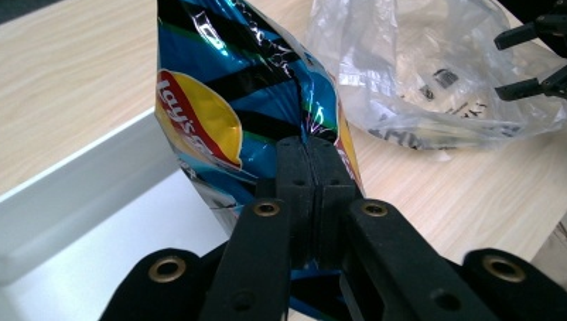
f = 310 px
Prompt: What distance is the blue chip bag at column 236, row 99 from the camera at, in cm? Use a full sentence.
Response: Along the camera's viewing axis, the blue chip bag at column 236, row 99 is 13.2 cm out.

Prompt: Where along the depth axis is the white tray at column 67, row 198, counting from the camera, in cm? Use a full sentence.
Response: Measured from the camera, the white tray at column 67, row 198 is 26.6 cm away.

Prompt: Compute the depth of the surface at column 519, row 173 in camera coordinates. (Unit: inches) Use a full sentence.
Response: The depth of the surface at column 519, row 173 is 15.9 in.

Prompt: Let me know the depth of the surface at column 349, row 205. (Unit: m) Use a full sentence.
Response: Measured from the camera, the surface at column 349, row 205 is 0.079 m away.

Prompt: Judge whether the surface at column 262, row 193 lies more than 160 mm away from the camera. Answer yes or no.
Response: No.

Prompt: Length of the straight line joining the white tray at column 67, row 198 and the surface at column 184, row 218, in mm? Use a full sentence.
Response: A straight line from the white tray at column 67, row 198 to the surface at column 184, row 218 would be 103 mm long.

